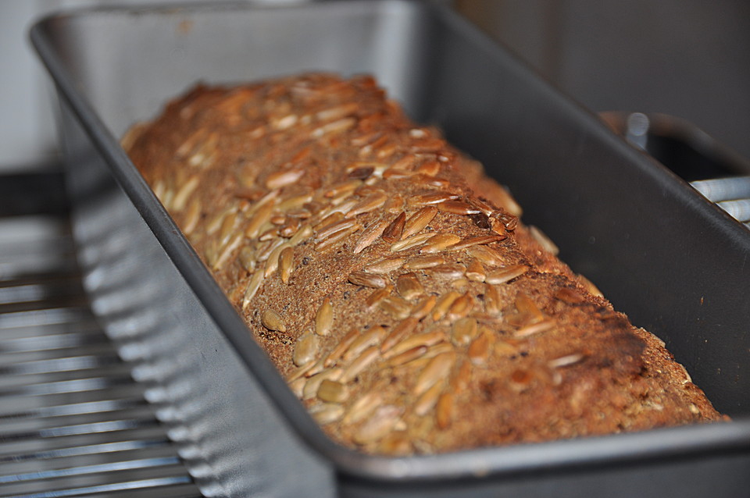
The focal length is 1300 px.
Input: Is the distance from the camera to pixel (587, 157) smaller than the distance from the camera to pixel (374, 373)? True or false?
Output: false
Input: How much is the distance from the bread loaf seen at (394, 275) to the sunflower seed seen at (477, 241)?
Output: 0.023 m
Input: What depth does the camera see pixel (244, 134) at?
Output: 0.397 m
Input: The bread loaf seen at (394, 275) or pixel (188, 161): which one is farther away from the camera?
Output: pixel (188, 161)
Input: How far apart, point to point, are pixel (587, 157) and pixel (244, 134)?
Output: 0.104 m
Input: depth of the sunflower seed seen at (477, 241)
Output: 0.324 m
